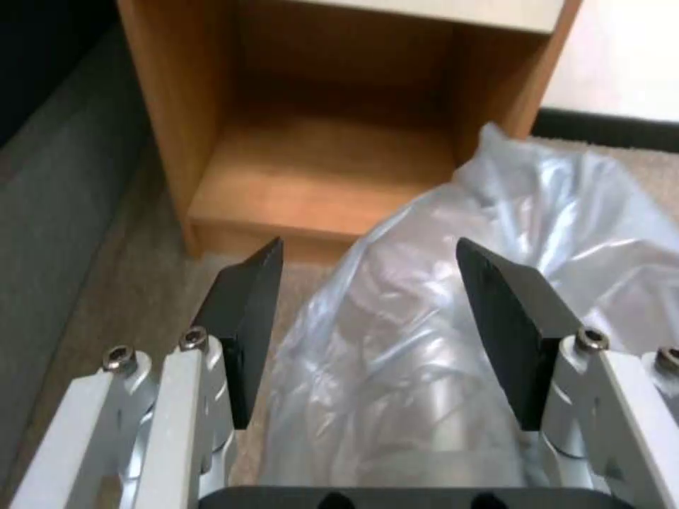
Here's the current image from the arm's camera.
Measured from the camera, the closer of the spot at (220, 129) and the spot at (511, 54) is the spot at (511, 54).
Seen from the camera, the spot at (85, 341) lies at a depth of 0.411 metres.
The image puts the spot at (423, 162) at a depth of 0.528 metres.
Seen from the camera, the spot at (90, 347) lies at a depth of 0.408 metres.
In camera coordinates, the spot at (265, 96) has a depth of 0.584 metres.
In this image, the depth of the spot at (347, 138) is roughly 0.545 metres.
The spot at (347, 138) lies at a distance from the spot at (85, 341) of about 0.408 metres.
